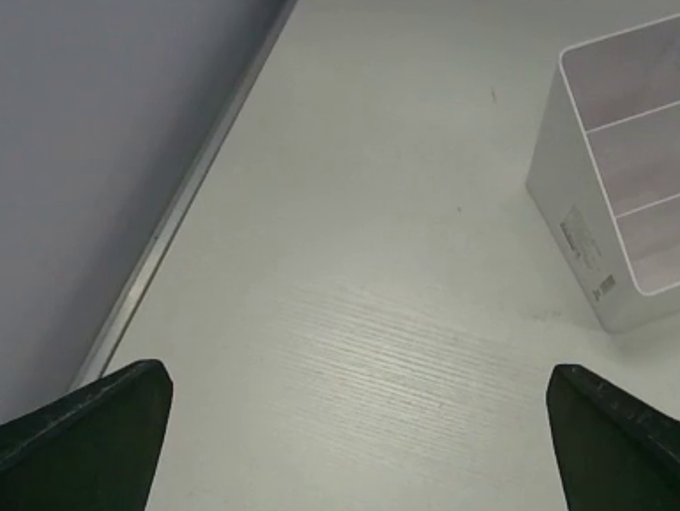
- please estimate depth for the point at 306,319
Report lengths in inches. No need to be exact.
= 19
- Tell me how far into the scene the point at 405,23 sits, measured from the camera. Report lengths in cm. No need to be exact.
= 61
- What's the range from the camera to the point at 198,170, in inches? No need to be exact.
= 22
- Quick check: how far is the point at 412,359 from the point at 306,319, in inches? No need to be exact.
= 3
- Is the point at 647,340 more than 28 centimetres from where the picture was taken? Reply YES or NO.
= YES
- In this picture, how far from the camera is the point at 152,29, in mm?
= 499
